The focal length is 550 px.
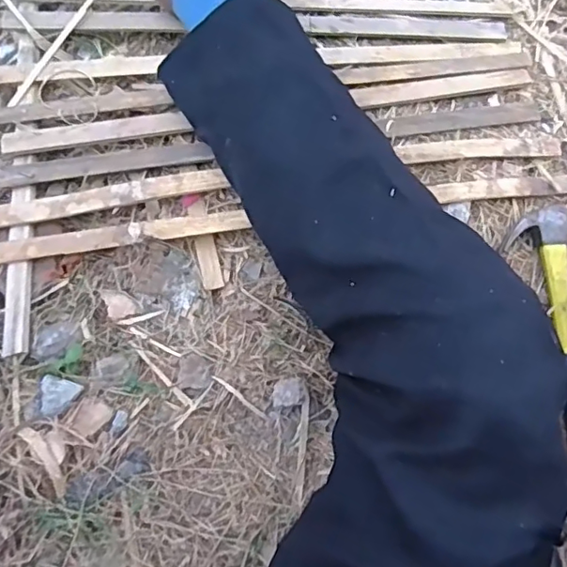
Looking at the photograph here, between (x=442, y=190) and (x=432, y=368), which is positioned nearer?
(x=432, y=368)

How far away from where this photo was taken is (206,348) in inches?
19.34

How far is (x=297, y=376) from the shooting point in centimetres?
48.0

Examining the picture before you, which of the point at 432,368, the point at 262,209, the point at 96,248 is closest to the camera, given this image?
the point at 432,368

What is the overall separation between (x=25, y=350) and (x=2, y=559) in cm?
15.9

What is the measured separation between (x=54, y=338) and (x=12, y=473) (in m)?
0.106

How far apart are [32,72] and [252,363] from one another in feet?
1.131

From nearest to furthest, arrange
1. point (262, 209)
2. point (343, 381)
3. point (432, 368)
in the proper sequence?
point (432, 368)
point (343, 381)
point (262, 209)

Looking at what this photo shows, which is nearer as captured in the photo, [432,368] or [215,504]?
[432,368]

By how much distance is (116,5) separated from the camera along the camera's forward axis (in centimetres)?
55.3

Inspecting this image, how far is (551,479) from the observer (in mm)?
302

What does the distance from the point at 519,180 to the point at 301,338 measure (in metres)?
0.246

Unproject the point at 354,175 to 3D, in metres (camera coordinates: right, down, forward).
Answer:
(0.051, -0.077, 0.382)

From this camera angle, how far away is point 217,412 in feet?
1.586

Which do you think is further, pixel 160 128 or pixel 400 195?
pixel 160 128

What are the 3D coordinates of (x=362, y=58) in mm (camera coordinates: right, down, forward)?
(78, -221, 513)

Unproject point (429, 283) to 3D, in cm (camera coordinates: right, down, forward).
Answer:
(8.8, -0.1, 33.0)

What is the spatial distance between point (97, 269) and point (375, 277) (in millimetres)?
261

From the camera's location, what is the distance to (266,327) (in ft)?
1.587

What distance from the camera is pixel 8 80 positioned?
522 millimetres

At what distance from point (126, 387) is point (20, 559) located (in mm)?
146

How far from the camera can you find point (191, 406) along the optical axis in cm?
48.3

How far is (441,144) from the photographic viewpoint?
0.495 metres
